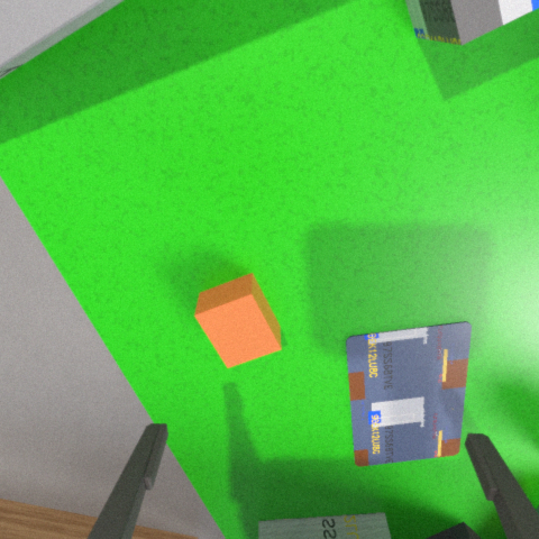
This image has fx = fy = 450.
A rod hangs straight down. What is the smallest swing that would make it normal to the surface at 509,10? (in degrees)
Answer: 0 deg
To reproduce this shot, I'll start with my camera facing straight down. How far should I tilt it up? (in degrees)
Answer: 30 deg
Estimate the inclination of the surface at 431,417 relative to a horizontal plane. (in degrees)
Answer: 0 deg
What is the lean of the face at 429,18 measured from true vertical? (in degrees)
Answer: 0 deg
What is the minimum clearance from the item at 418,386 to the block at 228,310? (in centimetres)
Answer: 3.0 cm
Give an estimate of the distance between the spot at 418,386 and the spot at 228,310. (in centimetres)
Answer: 10.1 cm
